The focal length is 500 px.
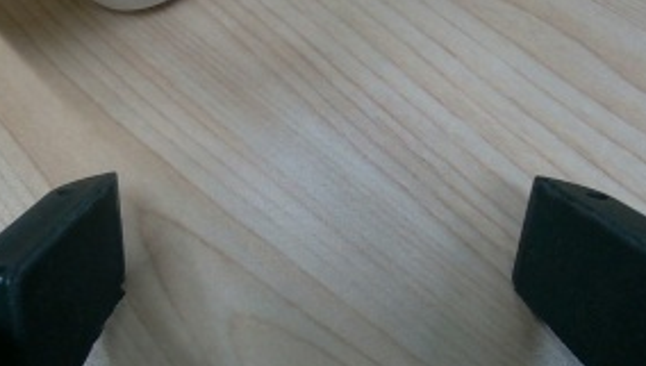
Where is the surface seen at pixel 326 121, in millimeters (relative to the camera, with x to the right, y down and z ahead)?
(0, -15, 120)

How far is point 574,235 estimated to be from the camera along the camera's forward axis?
80 millimetres

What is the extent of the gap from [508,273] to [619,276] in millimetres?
35

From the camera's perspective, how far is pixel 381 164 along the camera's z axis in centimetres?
11.6

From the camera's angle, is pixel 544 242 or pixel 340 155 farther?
pixel 340 155

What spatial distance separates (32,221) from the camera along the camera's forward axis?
6.8 centimetres

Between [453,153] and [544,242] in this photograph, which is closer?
[544,242]

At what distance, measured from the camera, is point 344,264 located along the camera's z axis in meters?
0.104

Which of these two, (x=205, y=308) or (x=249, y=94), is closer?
(x=205, y=308)

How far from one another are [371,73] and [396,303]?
5.8 centimetres

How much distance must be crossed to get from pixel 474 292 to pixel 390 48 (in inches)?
2.57

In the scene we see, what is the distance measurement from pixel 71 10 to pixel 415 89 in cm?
9.6

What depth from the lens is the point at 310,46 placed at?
13.0cm

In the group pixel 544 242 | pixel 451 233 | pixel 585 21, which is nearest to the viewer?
pixel 544 242

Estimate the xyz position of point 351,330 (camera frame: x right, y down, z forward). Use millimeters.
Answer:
(5, 29, 98)

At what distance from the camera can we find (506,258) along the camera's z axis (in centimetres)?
10.8

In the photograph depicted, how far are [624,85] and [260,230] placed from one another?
100 millimetres

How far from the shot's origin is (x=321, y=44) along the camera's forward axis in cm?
13.1

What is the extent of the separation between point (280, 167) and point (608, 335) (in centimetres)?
6.8

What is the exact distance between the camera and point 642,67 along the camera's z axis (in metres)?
0.136

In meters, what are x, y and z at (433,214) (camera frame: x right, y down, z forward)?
(0.024, 0.007, 0.111)

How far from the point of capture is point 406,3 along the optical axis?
14.1cm

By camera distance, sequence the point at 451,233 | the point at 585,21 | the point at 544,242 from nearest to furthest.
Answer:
the point at 544,242
the point at 451,233
the point at 585,21
